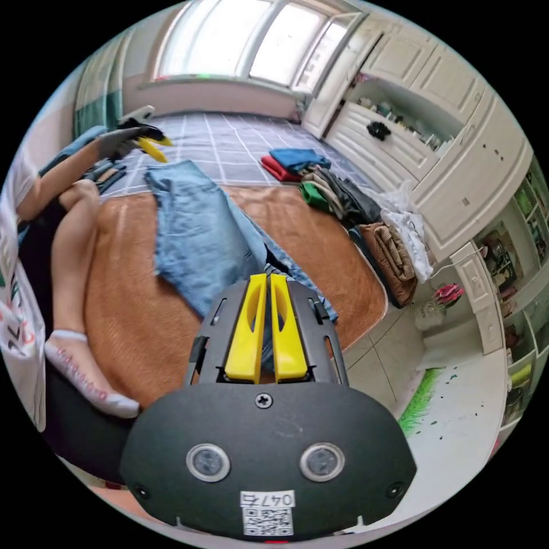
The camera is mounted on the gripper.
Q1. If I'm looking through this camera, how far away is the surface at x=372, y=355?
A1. 89.3 centimeters

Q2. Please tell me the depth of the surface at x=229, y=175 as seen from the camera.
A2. 52.9 centimeters

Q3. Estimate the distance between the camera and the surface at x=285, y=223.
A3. 48.7 centimeters

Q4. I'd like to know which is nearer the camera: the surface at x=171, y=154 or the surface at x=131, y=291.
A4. The surface at x=131, y=291

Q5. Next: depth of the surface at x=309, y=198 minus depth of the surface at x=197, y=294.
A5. 29.0 centimeters

